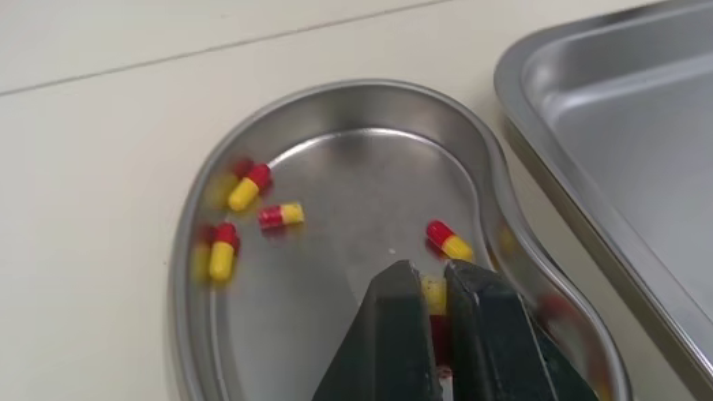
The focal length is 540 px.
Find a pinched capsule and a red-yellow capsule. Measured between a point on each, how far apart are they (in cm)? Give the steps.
Pinched capsule: at (449, 243), depth ≈ 18.6 cm
Red-yellow capsule: at (289, 213), depth ≈ 19.8 cm
Offset across the image ≈ 5.8 cm
Depth offset = 19.8 − 18.6 = 1.2 cm
Distance = √(offset across the image² + depth offset²) = √(5.8² + 1.2²) = 5.9 cm
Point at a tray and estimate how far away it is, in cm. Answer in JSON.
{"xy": [379, 157], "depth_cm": 21.5}
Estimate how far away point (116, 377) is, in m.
0.16
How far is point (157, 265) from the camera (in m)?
0.19
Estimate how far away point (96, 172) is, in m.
0.21
